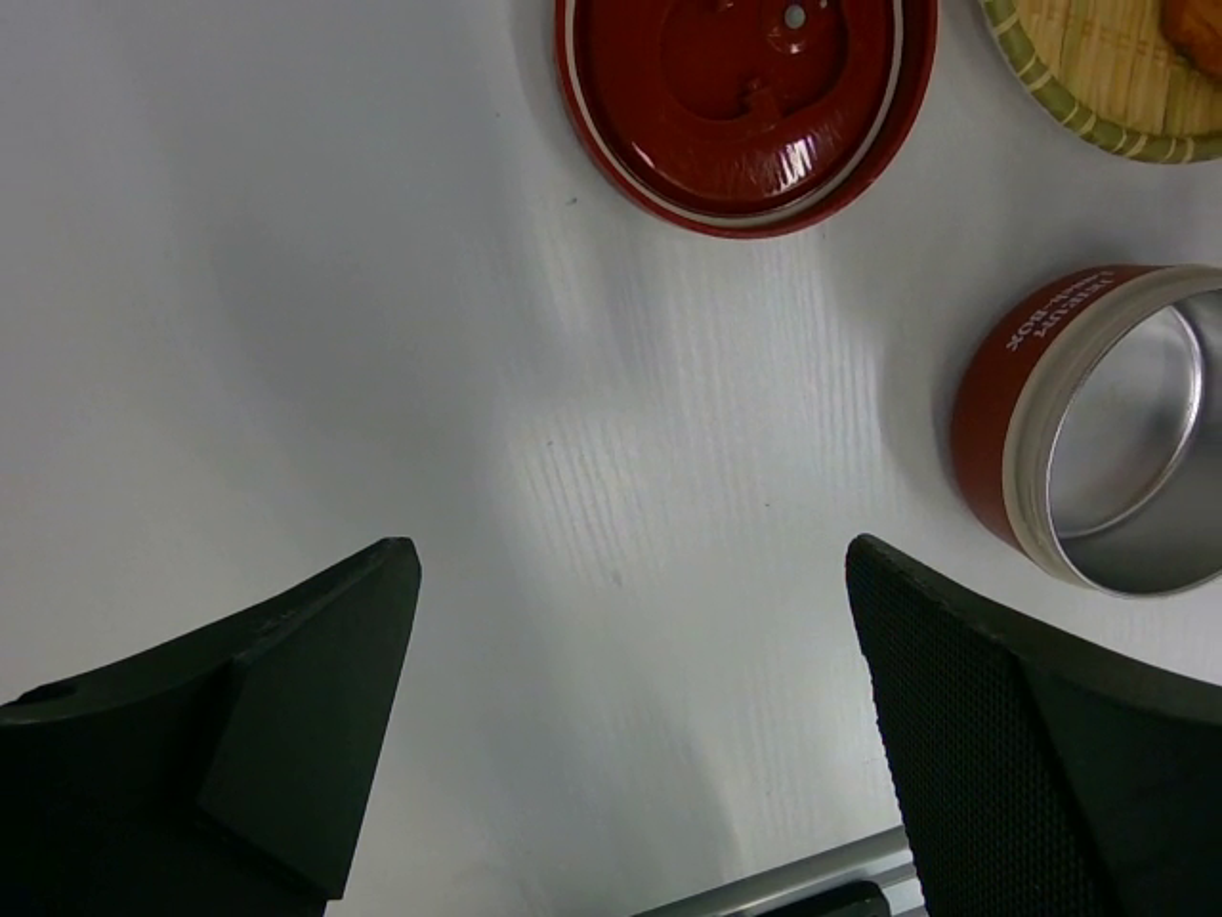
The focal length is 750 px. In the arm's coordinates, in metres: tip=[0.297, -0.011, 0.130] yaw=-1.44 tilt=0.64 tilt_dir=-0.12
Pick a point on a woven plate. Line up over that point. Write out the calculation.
Woven plate: at (1096, 62)
Going straight down, the gripper lands at: (570, 431)
Error right in the picture ≈ 0.173 m
Error up in the picture ≈ 0.119 m
Picture right, in the arm's axes = (cos(yaw), sin(yaw)) = (cos(-1.44), sin(-1.44)) = (0.130, -0.991)
Picture up, in the arm's axes = (-sin(yaw), cos(yaw)) = (0.991, 0.130)
Move = error right × picture right + error up × picture up = 0.173 × (0.130, -0.991) + 0.119 × (0.991, 0.130) = (0.140, -0.156) m
New position = tip + move = (0.297, -0.011) + (0.140, -0.156) = (0.437, -0.167) m
Length of the move = √(0.140² + (-0.156)²) = 0.210 m
Lined up already (within 0.02 m)? 0.210 ≥ 0.02, so no
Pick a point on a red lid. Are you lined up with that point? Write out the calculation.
Red lid: at (739, 115)
Going straight down, the gripper lands at: (570, 431)
Error right in the picture ≈ 0.056 m
Error up in the picture ≈ 0.103 m
Picture right, in the arm's axes = (cos(yaw), sin(yaw)) = (cos(-1.44), sin(-1.44)) = (0.130, -0.991)
Picture up, in the arm's axes = (-sin(yaw), cos(yaw)) = (0.991, 0.130)
Move = error right × picture right + error up × picture up = 0.056 × (0.130, -0.991) + 0.103 × (0.991, 0.130) = (0.109, -0.042) m
New position = tip + move = (0.297, -0.011) + (0.109, -0.042) = (0.406, -0.053) m
Length of the move = √(0.109² + (-0.042)²) = 0.117 m
Lined up (within 0.02 m)? 0.117 ≥ 0.02, so no
